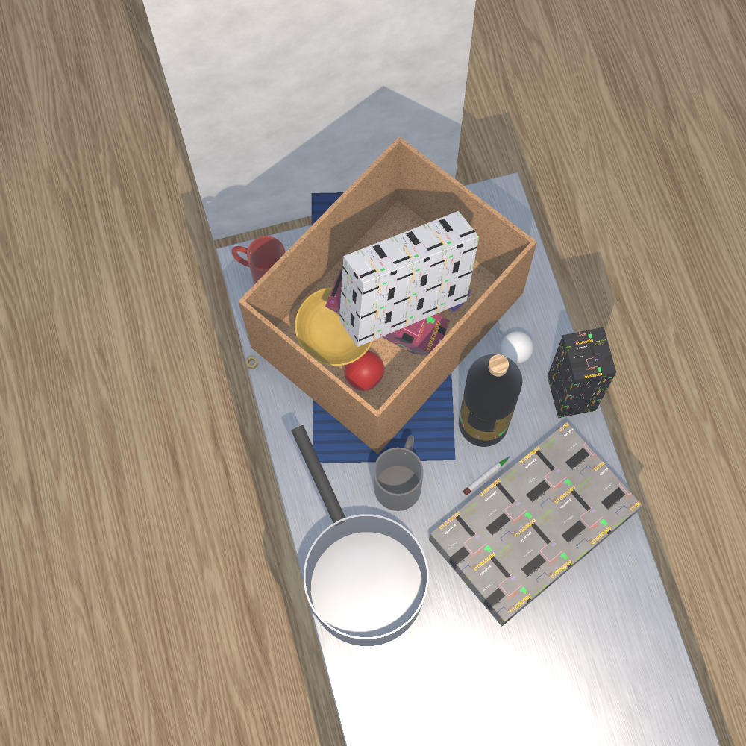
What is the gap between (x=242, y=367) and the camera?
2.947m

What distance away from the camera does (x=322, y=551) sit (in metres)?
2.151

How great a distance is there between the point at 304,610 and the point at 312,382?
79.5 cm

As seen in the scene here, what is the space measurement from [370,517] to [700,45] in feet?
5.779

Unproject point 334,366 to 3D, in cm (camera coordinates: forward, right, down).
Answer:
(227.0, -6.8, -1.1)

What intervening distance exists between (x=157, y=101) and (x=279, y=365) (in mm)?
1211

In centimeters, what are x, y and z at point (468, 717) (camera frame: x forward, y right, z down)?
(207.9, 15.4, 55.9)

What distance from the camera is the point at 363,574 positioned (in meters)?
2.151

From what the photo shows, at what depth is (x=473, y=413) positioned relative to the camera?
2.080 metres

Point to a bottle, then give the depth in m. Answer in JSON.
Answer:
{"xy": [489, 399], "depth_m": 1.997}

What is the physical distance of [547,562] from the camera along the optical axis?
2.102 m

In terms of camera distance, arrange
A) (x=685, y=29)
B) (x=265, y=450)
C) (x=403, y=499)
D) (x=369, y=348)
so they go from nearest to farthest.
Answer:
(x=403, y=499), (x=369, y=348), (x=265, y=450), (x=685, y=29)

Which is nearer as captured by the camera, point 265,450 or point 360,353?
point 360,353

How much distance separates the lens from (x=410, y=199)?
233.2 centimetres

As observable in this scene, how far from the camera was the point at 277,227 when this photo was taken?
306.2 centimetres

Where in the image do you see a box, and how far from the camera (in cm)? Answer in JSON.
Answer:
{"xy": [534, 523], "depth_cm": 212.4}

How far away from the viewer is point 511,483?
2146 mm

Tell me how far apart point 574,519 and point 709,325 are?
1.022 m

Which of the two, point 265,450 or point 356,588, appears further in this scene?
point 265,450
